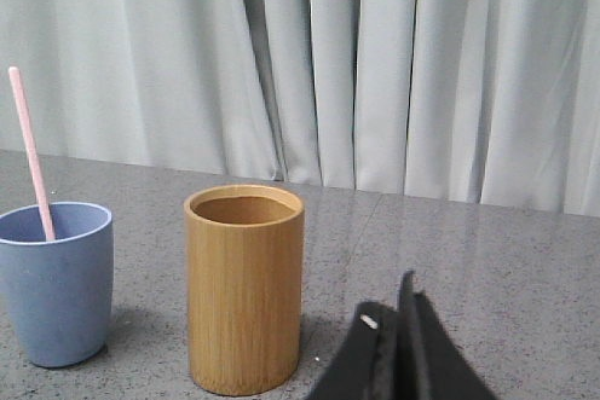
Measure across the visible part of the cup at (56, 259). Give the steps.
True size ≈ 12.1 cm
Edge pixels: (56, 202), (56, 366)
Size in the image = 366 − 202 = 164 px
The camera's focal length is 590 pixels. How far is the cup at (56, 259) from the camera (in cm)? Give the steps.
Distance from the camera = focal length × true size ÷ size in the image = 590 × 12.1 ÷ 164 = 43.5 cm
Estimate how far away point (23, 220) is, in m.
0.443
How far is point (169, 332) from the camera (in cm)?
49.0
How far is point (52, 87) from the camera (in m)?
0.887
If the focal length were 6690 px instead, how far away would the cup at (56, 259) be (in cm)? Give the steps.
Distance from the camera = focal length × true size ÷ size in the image = 6690 × 12.1 ÷ 164 = 493.6 cm
